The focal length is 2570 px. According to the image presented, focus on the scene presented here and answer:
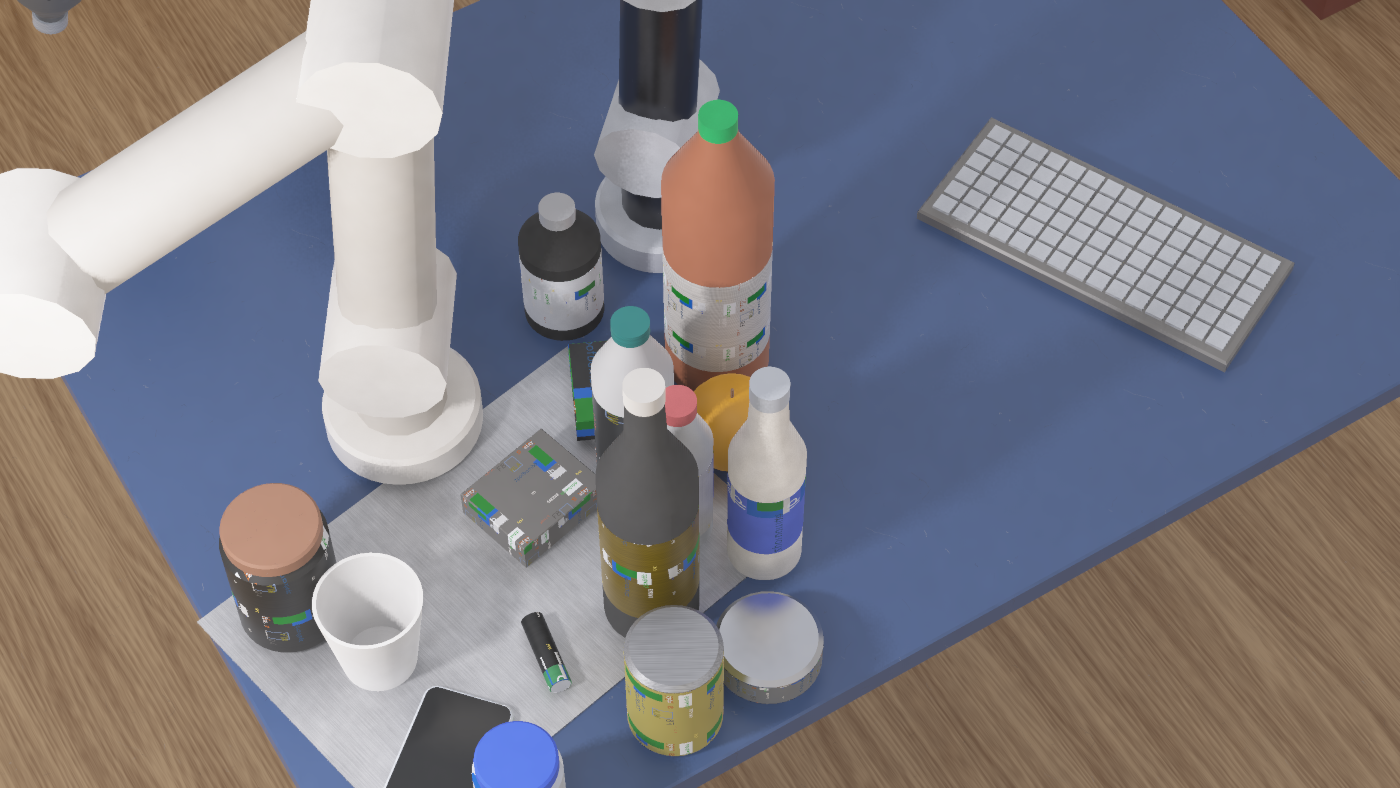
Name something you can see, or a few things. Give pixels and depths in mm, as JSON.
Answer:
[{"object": "bottle", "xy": [717, 251], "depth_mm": 1984}, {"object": "jar", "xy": [276, 563], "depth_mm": 1907}]

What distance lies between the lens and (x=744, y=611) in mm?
1993

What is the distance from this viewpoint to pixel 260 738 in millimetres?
2846

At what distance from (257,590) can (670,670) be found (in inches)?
12.57

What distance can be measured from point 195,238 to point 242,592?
430mm

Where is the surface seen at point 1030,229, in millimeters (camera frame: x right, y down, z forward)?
(287, -143, 2230)

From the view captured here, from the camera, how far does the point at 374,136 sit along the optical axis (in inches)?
69.03

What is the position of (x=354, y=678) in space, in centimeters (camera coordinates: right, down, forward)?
(-26.6, 21.9, 197.8)

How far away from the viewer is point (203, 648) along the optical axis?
114.60 inches

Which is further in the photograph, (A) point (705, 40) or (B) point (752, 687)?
(A) point (705, 40)

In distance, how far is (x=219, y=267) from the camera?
2.230 m

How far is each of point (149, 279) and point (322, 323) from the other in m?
0.161

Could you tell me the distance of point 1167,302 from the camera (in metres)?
2.186

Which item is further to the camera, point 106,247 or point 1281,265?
point 1281,265

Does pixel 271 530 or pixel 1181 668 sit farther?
pixel 1181 668

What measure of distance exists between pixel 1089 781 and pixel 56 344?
1449mm

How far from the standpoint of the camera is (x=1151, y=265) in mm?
2207

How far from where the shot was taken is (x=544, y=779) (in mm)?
1844
